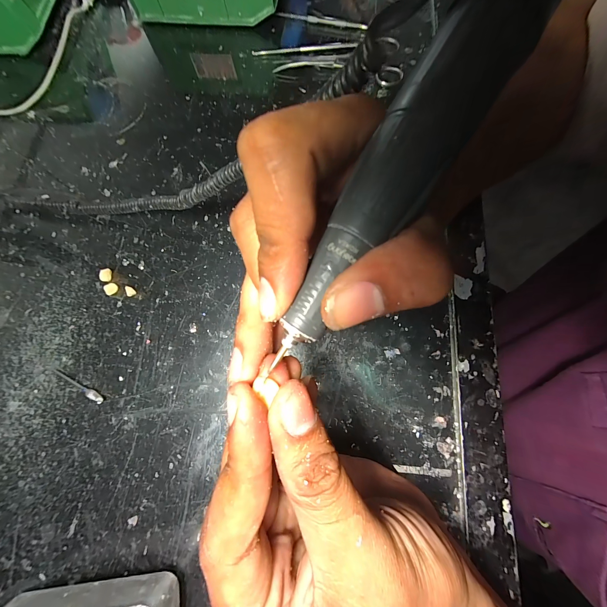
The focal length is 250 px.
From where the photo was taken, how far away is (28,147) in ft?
0.86

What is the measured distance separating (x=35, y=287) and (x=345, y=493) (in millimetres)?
301

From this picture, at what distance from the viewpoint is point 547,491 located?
0.19m

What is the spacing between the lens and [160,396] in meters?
0.20

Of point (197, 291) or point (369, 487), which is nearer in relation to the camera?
point (369, 487)

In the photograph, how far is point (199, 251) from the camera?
23.2 centimetres

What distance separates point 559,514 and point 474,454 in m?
0.07

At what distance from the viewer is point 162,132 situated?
0.864 ft

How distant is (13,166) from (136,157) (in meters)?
0.12

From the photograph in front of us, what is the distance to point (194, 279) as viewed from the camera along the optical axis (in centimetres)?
22.6

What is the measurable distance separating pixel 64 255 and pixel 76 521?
0.701 ft

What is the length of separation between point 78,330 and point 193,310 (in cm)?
9.9

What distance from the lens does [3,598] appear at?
0.17 meters

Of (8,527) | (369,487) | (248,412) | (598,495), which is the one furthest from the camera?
(8,527)

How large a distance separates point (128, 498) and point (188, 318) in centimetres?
13.5

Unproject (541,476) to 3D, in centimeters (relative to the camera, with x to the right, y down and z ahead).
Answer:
(18.5, 13.5, 19.8)

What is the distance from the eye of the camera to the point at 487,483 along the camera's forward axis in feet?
0.59

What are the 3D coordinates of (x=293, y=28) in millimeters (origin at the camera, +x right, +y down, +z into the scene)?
(-12, -323, 299)

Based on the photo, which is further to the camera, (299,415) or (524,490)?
(524,490)

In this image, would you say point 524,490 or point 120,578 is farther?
point 524,490

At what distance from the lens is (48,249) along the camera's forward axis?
235 millimetres

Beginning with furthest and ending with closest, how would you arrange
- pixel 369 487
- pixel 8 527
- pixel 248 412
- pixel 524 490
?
pixel 524 490
pixel 8 527
pixel 369 487
pixel 248 412

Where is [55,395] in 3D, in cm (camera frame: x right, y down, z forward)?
(-19.8, 7.3, 20.4)
